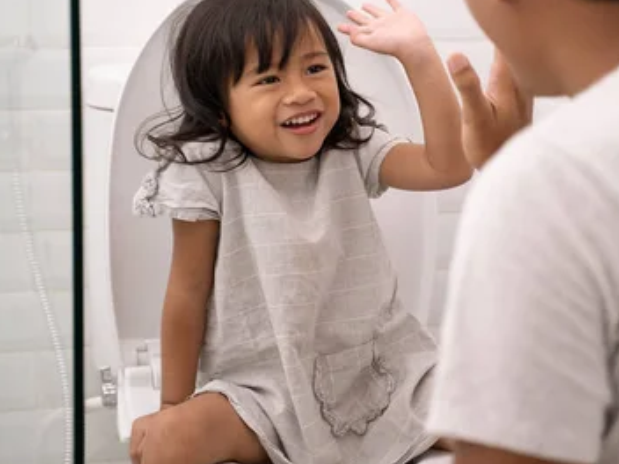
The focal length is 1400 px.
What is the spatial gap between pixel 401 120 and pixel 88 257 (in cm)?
46

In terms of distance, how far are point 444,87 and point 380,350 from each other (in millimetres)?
339

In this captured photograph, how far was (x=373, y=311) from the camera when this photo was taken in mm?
1749

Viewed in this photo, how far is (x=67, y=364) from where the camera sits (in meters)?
0.90

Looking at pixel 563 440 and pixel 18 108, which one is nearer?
pixel 563 440

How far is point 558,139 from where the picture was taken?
32.0 inches

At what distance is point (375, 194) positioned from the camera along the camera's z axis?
1.78 m

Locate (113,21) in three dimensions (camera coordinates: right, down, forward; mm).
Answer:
(-292, -314, 2099)

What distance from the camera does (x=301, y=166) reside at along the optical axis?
68.9 inches

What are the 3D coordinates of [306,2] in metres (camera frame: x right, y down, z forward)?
(0.00, -0.28, 1.71)

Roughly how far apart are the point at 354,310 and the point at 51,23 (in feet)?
2.83

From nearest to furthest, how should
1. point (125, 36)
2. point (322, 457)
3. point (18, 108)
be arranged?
point (18, 108), point (322, 457), point (125, 36)

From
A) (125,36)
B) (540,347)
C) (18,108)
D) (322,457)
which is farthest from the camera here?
(125,36)

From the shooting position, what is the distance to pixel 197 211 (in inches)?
66.5

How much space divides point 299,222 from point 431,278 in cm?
23

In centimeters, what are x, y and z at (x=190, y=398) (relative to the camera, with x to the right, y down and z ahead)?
(-14, 20, 169)

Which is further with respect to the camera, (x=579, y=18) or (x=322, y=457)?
(x=322, y=457)

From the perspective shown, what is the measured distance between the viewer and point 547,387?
0.80 meters

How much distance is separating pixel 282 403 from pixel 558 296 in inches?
36.4

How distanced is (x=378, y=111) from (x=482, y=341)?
1.07 m

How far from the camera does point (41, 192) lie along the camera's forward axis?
3.50ft

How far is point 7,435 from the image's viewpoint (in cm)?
132

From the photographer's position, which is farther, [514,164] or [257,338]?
[257,338]
